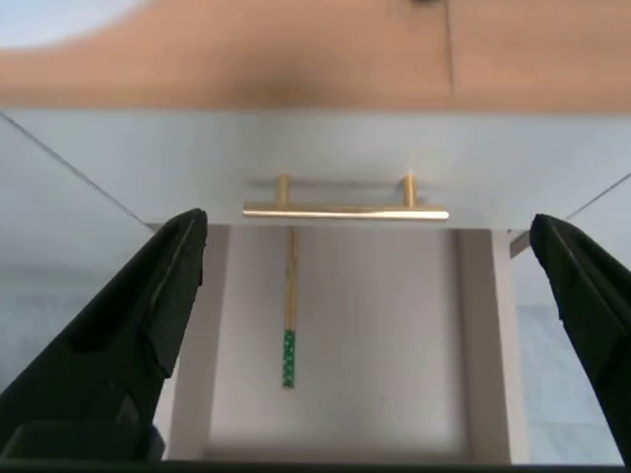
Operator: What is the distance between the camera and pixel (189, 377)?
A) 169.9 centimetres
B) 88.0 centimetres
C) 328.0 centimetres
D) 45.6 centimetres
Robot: D)
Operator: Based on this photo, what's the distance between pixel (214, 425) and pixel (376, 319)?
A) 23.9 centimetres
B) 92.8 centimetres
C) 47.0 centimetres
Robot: A)
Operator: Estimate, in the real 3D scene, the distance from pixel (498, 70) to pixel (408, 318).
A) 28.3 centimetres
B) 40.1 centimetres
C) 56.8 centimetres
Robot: B)
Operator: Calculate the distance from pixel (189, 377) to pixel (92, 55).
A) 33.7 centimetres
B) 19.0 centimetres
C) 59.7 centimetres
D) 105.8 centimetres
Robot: A)
